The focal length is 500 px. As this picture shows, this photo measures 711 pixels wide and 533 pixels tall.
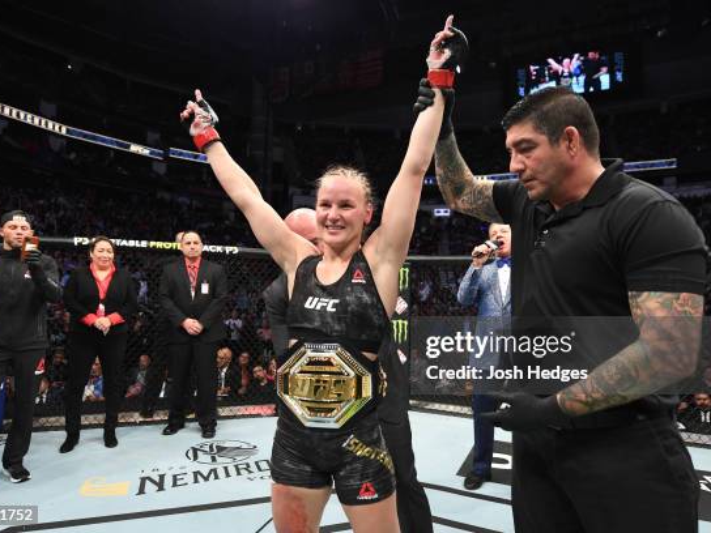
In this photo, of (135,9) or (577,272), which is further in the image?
(135,9)

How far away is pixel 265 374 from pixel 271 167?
13921mm

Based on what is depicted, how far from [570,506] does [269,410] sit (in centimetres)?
433

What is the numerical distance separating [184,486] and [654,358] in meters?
3.07

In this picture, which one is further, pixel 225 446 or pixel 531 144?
pixel 225 446

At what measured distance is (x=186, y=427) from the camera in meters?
4.67

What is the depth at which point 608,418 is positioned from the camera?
1.17 metres

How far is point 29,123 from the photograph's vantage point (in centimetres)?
1461

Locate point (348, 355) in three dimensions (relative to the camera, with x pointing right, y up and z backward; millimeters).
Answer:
(-23, -273, -1521)

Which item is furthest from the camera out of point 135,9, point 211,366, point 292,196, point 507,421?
point 292,196

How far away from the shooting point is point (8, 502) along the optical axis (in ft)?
9.72

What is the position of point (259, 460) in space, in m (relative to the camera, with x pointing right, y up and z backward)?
(-0.74, -1.49, -3.80)

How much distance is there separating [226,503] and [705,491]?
3.05 m

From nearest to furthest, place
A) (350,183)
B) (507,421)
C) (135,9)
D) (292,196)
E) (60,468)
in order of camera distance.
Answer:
1. (507,421)
2. (350,183)
3. (60,468)
4. (135,9)
5. (292,196)

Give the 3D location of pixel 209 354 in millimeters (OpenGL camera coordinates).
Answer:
(-1357, -820, -4592)

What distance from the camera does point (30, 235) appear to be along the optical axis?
3509mm

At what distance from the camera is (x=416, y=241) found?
21.7 meters

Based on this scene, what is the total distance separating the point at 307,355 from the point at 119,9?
19.0m

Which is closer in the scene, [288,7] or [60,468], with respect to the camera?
[60,468]

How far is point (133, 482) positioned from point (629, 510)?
3.15 m

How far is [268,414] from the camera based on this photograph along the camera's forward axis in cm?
521

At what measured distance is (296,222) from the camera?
2.18 metres

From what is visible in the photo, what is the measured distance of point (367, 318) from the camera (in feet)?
5.07
